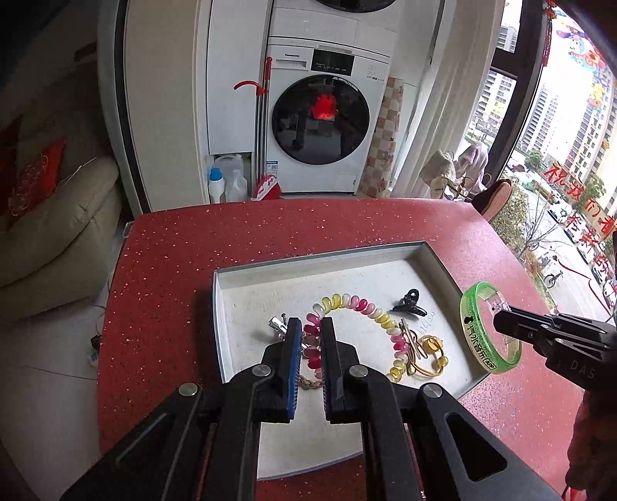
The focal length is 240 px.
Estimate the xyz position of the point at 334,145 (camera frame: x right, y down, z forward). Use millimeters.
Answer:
(125, -623, 1138)

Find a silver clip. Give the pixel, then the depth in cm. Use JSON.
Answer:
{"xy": [278, 323], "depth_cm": 23.6}

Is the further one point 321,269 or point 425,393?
point 321,269

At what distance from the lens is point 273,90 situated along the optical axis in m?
0.844

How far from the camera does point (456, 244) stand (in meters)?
0.392

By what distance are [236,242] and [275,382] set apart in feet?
0.895

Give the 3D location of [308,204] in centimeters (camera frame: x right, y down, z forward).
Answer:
(-0.5, -10.3, 40.5)

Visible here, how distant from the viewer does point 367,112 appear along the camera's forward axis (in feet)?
3.357

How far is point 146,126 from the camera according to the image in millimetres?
587

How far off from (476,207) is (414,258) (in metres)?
0.699

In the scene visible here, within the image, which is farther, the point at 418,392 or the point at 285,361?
the point at 285,361

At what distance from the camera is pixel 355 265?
311 mm

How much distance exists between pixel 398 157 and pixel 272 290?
1405mm

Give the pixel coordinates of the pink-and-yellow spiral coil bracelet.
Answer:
[359,304]

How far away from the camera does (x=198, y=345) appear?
8.76 inches

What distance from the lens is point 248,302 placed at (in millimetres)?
262

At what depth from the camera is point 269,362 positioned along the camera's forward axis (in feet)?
0.296

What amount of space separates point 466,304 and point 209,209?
1.234 ft

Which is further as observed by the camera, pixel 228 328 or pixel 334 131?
pixel 334 131
